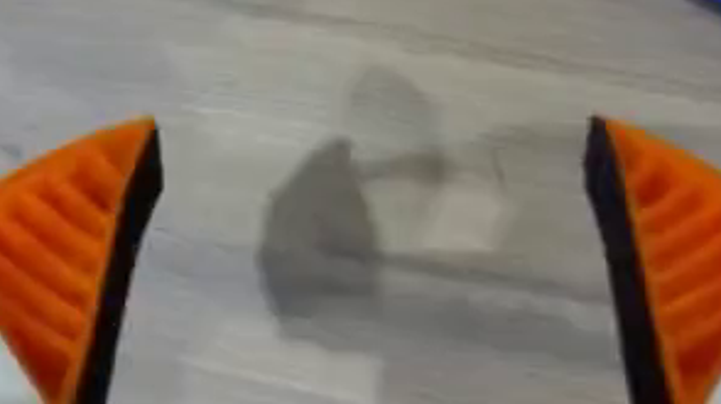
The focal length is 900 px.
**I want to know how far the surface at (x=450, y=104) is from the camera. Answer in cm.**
About 36.3cm from the camera.

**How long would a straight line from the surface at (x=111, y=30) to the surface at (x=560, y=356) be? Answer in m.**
I get 0.227m.

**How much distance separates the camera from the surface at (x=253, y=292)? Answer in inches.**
The surface at (x=253, y=292) sits about 14.6in away.

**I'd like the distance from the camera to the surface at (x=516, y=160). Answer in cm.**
36.2cm, roughly.

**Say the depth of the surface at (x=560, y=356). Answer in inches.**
The camera is 14.4in from the surface at (x=560, y=356).

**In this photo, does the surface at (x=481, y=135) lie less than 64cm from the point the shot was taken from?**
yep

